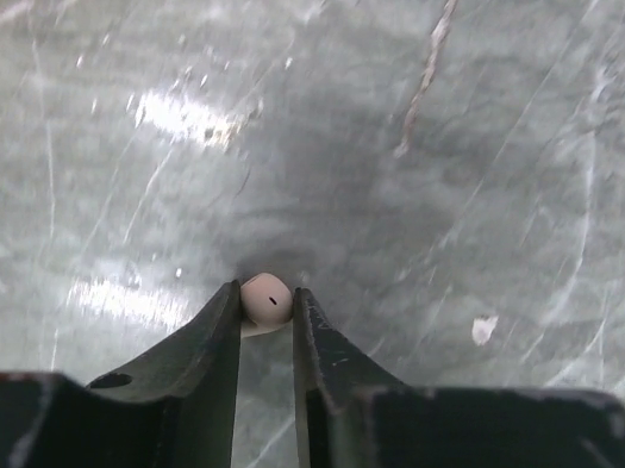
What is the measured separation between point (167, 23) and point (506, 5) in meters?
0.102

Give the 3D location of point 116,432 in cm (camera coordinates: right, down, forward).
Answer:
(-1.9, 1.9, 4.3)

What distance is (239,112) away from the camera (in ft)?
0.468

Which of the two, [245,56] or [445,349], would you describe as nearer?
[245,56]

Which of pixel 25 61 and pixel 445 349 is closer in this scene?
pixel 25 61

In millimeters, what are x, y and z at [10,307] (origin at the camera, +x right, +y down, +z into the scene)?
(-100, 24, 147)

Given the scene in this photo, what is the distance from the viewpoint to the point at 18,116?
0.452 ft

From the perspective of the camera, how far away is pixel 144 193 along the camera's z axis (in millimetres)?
145

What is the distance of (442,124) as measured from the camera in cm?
14.8

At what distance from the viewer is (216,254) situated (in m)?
0.149

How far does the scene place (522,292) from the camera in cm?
15.9

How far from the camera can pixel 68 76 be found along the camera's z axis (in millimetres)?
137

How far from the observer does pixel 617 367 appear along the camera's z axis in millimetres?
167

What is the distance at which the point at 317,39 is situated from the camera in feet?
0.462

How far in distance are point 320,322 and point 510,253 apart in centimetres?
7.9

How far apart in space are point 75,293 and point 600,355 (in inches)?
7.09

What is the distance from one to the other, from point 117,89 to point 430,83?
0.314 feet

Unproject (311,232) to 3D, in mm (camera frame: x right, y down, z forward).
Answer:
(-1, 0, 151)

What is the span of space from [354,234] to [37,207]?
0.101m

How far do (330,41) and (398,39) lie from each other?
21 mm
